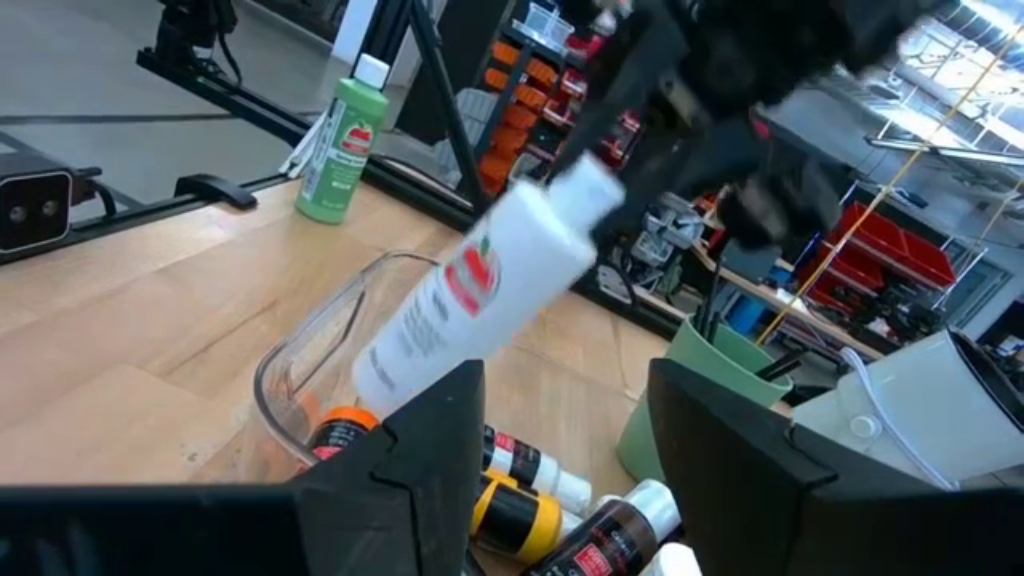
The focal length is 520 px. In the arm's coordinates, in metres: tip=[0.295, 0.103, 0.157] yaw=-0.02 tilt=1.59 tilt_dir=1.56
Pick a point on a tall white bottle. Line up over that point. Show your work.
Tall white bottle: at (524, 255)
Going straight down, the gripper lands: below the image
Error right in the image ≈ -0.005 m
Error up in the image ≈ 0.108 m
Image right, in the arm's axes = (cos(yaw), sin(yaw)) = (cos(-0.02), sin(-0.02)) = (1.000, -0.020)
Image up, in the arm's axes = (-sin(yaw), cos(yaw)) = (0.020, 1.000)
Move = error right · image right + error up · image up = -0.005 · (1.000, -0.020) + 0.108 · (0.020, 1.000) = (-0.003, 0.108) m
Target = tip + move = (0.295, 0.103) + (-0.003, 0.108) = (0.292, 0.211) m
Distance to move = √((-0.003)² + 0.108²) = 0.108 m
Lined up to begin with (within 0.02 m)? 0.108 ≥ 0.02, so no
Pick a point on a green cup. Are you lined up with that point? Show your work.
Green cup: at (727, 362)
Going straight down, the gripper lands: below the image
Error right in the image ≈ 0.160 m
Error up in the image ≈ 0.210 m
Image right, in the arm's axes = (cos(yaw), sin(yaw)) = (cos(-0.02), sin(-0.02)) = (1.000, -0.020)
Image up, in the arm's axes = (-sin(yaw), cos(yaw)) = (0.020, 1.000)
Move = error right · image right + error up · image up = 0.160 · (1.000, -0.020) + 0.210 · (0.020, 1.000) = (0.164, 0.207) m
Target = tip + move = (0.295, 0.103) + (0.164, 0.207) = (0.459, 0.310) m
Distance to move = √(0.164² + 0.207²) = 0.264 m
Lined up (within 0.02 m)? 0.264 ≥ 0.02, so no
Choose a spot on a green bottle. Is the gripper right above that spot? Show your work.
Green bottle: at (357, 111)
Going straight down, the gripper lands: below the image
Error right in the image ≈ -0.162 m
Error up in the image ≈ 0.402 m
Image right, in the arm's axes = (cos(yaw), sin(yaw)) = (cos(-0.02), sin(-0.02)) = (1.000, -0.020)
Image up, in the arm's axes = (-sin(yaw), cos(yaw)) = (0.020, 1.000)
Move = error right · image right + error up · image up = -0.162 · (1.000, -0.020) + 0.402 · (0.020, 1.000) = (-0.154, 0.405) m
Target = tip + move = (0.295, 0.103) + (-0.154, 0.405) = (0.141, 0.508) m
Distance to move = √((-0.154)² + 0.405²) = 0.433 m
Lined up (within 0.02 m)? 0.433 ≥ 0.02, so no
